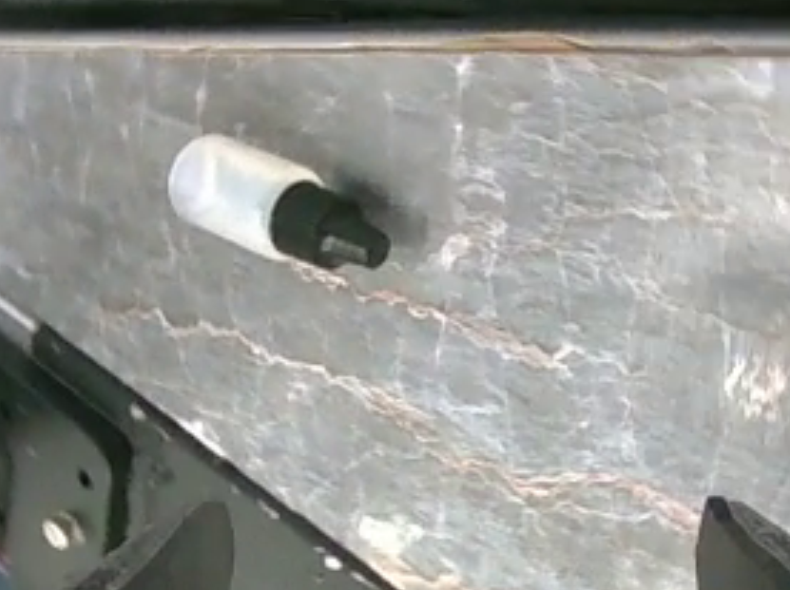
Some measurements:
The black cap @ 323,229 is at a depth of 23 centimetres.
